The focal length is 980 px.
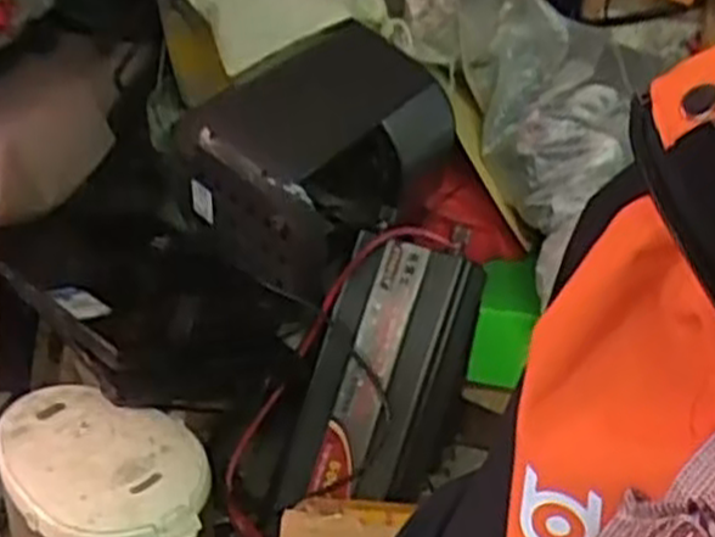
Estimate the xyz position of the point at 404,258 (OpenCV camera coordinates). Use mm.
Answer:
(70, -14, 1462)

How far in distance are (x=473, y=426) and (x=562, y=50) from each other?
66.2 centimetres

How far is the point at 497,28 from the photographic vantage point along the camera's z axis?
1.674 metres

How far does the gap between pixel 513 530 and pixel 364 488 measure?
114.0 centimetres

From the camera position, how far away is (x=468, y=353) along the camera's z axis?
152.3 cm

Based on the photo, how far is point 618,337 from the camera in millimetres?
247

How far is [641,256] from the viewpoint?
0.238 meters

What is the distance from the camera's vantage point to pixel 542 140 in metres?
1.581

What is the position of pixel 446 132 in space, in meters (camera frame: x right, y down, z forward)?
(0.154, -0.234, 1.680)

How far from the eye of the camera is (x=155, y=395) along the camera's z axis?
4.210 feet

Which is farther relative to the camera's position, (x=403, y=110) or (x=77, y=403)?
(x=403, y=110)

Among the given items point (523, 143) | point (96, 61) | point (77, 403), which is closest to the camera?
point (77, 403)

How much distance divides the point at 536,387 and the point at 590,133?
4.530ft

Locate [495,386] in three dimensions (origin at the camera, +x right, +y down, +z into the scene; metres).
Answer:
(0.219, 0.187, 1.533)

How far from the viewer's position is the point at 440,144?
168.0 centimetres

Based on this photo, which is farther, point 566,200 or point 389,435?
point 566,200

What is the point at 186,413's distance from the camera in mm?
1354

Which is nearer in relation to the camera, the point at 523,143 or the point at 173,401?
the point at 173,401

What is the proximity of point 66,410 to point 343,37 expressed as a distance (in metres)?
1.394

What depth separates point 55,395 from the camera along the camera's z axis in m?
1.306

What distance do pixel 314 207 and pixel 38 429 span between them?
21.23 inches

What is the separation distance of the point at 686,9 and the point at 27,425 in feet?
4.282

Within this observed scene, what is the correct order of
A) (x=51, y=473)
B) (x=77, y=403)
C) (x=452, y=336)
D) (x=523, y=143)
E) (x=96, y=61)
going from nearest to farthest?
(x=51, y=473)
(x=77, y=403)
(x=452, y=336)
(x=523, y=143)
(x=96, y=61)
